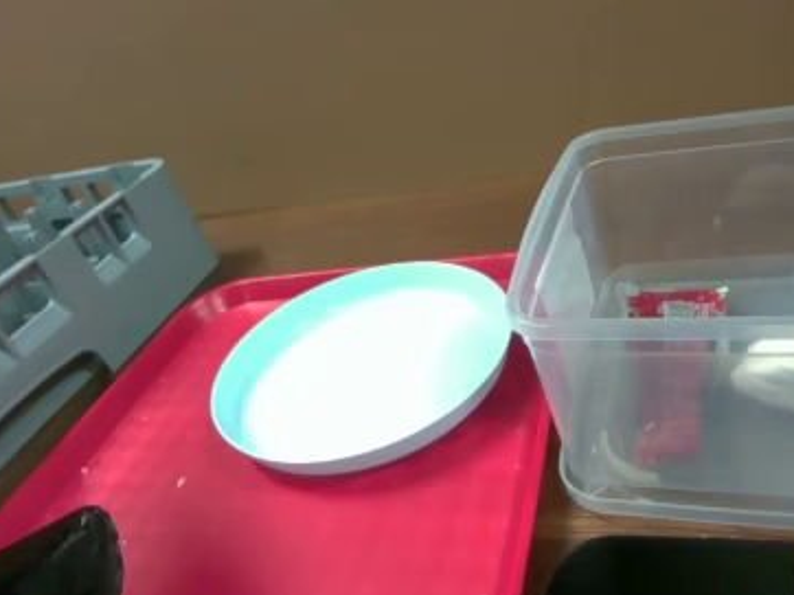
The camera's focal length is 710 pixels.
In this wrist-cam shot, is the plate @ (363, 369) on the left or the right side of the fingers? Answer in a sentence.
The plate @ (363, 369) lies to the gripper's left.

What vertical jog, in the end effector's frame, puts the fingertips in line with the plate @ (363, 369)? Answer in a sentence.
The up/down move of the end effector in its own frame that lines it up with the plate @ (363, 369) is 6.1 in down.

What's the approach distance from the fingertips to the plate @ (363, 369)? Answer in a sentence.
Along the gripper's pointing direction, the plate @ (363, 369) lies ahead of the fingertips by 11.7 in.

